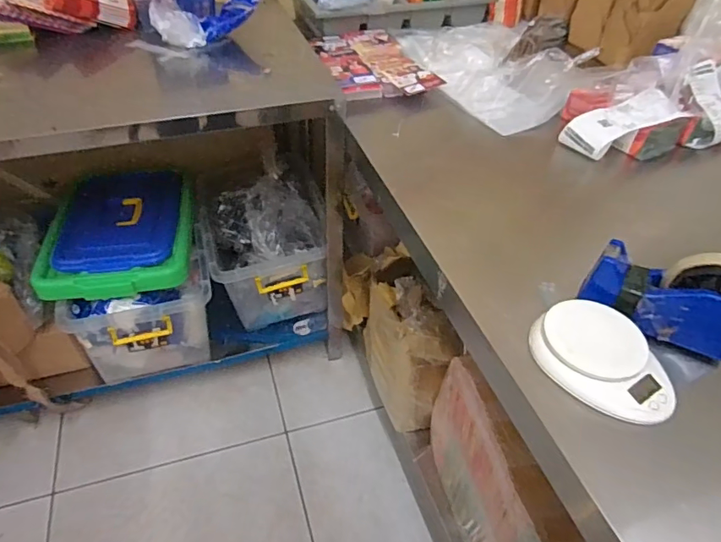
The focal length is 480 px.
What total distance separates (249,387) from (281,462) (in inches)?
10.59

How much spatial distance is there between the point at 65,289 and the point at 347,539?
909 millimetres

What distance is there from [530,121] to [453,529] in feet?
2.810

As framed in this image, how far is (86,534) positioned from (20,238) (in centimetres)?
77.2

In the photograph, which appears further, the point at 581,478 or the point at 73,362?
the point at 73,362

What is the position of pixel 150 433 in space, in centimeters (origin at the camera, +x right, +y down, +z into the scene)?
(-59.2, 45.8, 131.3)

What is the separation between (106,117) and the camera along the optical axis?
4.056 feet

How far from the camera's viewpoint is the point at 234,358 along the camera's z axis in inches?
56.26

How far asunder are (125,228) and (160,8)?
553mm

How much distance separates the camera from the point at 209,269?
1.229m

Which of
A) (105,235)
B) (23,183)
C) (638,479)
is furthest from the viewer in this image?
(23,183)

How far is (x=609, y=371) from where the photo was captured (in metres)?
0.522

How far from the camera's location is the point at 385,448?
52.01 inches

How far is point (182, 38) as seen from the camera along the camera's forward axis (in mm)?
1062

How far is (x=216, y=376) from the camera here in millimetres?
1478

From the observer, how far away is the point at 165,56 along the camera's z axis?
103.2 cm

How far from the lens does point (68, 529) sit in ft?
3.768

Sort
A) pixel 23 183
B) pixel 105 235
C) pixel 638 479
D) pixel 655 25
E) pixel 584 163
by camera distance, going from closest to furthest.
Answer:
1. pixel 638 479
2. pixel 584 163
3. pixel 655 25
4. pixel 105 235
5. pixel 23 183

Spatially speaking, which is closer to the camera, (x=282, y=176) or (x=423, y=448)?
(x=423, y=448)

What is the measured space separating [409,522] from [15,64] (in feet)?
4.816

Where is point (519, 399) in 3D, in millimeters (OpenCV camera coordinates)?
(177, 145, 551)

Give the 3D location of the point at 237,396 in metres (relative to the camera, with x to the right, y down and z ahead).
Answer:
(-0.374, 0.380, 1.432)

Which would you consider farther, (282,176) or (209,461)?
(282,176)
